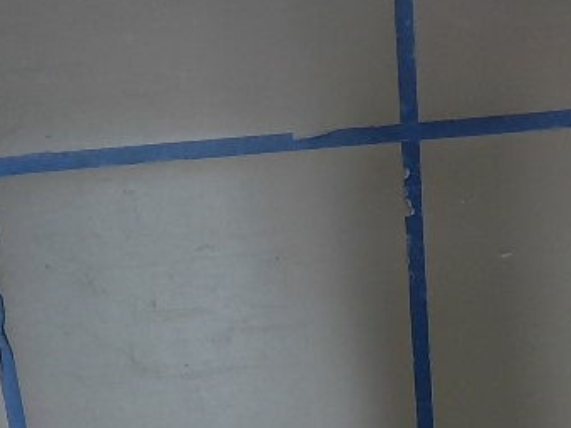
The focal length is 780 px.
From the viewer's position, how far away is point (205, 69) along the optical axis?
1.398 feet

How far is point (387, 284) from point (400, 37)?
13.6cm

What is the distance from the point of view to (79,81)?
42.9 cm

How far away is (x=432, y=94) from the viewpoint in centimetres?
42.5

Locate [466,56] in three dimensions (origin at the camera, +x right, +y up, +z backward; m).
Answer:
(0.097, 0.085, -0.421)

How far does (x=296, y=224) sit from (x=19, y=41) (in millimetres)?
177

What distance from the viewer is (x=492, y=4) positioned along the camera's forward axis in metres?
0.417

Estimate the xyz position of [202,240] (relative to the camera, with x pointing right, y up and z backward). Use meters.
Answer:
(-0.047, -0.015, -0.441)

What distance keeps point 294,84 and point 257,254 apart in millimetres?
96

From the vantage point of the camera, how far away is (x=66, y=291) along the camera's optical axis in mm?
447

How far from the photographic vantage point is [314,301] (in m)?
0.444

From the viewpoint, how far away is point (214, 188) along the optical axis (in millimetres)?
436

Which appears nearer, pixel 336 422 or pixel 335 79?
pixel 335 79

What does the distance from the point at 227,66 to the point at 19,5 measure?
4.44 inches

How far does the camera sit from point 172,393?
0.455 meters

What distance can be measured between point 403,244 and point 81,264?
0.183m

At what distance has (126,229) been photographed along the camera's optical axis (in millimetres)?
441

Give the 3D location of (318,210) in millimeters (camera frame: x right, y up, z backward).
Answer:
(18, 2, -436)

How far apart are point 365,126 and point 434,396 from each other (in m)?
0.164
